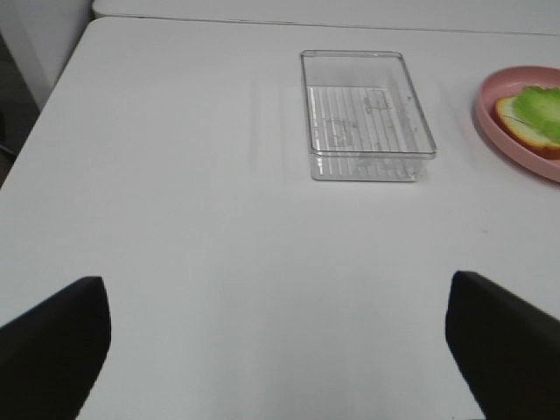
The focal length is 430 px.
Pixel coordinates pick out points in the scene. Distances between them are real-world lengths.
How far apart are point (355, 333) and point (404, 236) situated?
120 mm

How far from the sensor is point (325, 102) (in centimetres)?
57.2

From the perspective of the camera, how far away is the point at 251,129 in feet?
1.738

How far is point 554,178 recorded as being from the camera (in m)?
0.482

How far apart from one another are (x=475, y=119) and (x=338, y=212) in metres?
0.250

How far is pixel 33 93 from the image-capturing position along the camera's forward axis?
0.570 m

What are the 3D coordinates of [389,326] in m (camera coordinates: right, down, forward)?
(0.096, 0.117, 0.373)

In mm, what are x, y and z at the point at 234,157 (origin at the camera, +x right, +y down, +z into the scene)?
(-51, -38, 497)

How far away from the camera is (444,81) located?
0.613 metres

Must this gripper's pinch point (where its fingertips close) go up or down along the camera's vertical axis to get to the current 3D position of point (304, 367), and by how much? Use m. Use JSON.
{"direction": "down", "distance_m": 0.109}

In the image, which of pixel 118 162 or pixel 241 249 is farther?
pixel 118 162

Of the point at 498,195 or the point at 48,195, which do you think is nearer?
the point at 48,195

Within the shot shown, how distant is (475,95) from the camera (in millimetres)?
596

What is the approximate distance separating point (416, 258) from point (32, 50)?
501 millimetres

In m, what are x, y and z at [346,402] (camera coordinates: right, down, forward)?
(0.052, 0.161, 0.331)

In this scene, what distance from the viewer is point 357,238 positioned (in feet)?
1.420

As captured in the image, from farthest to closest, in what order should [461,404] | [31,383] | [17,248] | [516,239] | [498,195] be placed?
[498,195], [516,239], [17,248], [461,404], [31,383]

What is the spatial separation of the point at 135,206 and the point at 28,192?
0.112 metres

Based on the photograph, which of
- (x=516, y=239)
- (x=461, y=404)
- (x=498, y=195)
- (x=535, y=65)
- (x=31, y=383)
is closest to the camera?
(x=31, y=383)

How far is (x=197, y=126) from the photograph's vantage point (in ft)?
1.731

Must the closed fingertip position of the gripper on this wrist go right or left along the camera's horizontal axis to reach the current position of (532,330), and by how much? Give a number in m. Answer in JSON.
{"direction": "right", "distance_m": 0.051}

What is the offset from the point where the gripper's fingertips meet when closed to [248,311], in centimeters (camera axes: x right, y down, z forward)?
(-2.6, 7.3, 25.5)

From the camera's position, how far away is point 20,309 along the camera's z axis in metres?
0.366

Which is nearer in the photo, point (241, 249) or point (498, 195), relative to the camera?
point (241, 249)

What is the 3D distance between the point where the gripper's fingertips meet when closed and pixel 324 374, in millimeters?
252
